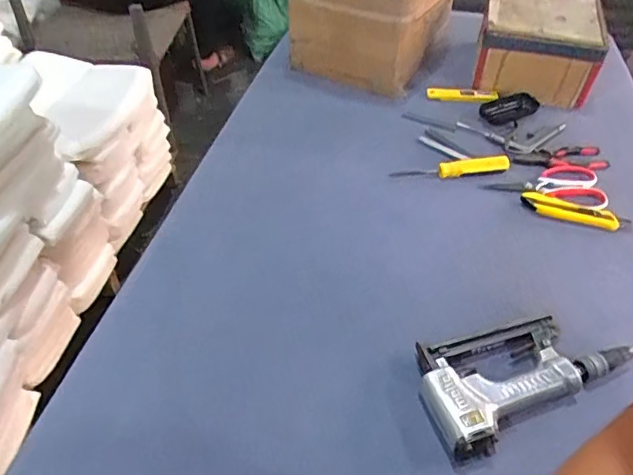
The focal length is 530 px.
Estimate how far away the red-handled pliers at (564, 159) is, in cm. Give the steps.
Edge pixels: (511, 160), (607, 160)
Real size across the view ≈ 16.1 cm
Size in pixels = 607 − 511 = 96 px
Depth = focal length × real size / size in pixels = 530 × 16.1 / 96 = 88.9 cm
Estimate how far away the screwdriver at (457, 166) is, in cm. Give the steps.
Edge pixels: (390, 176), (510, 162)
Real size across the view ≈ 19.4 cm
Size in pixels = √((510 − 390)² + (176 − 162)²) = 121 px
Depth = focal length × real size / size in pixels = 530 × 19.4 / 121 = 85.0 cm
